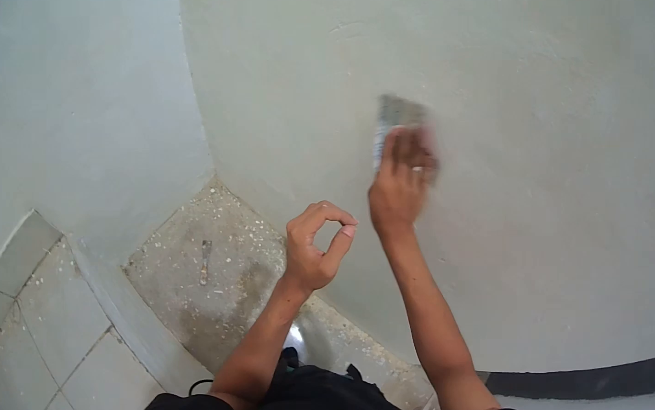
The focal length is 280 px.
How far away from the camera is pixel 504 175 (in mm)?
291

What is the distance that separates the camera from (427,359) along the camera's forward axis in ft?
1.22

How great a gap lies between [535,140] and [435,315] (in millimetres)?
274

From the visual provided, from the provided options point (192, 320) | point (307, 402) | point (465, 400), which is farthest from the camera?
point (192, 320)

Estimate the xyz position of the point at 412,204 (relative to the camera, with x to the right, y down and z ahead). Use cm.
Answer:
(12.1, 0.0, 39.1)

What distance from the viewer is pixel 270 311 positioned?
1.183ft

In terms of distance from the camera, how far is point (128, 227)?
2.983 feet

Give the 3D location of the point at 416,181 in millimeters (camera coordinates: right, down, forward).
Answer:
(122, -32, 376)

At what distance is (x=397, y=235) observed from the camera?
1.319ft

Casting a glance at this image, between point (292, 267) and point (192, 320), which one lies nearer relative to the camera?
point (292, 267)

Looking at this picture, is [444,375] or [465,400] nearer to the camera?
[465,400]

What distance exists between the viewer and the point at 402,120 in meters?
0.34

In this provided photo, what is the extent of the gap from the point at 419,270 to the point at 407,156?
169 mm

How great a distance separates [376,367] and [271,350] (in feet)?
4.05

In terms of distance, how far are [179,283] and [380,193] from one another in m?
0.88

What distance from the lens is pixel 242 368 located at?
35.4 cm

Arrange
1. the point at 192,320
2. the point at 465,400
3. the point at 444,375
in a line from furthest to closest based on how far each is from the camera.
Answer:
the point at 192,320 → the point at 444,375 → the point at 465,400

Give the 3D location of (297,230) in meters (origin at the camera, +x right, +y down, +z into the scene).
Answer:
(-0.034, 0.029, 0.328)

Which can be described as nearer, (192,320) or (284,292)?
(284,292)

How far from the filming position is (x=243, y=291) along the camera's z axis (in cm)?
96.0

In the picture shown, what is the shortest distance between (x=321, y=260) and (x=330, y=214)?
0.180 feet

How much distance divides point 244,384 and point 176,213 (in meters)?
0.87

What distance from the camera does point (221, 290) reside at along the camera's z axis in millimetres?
945
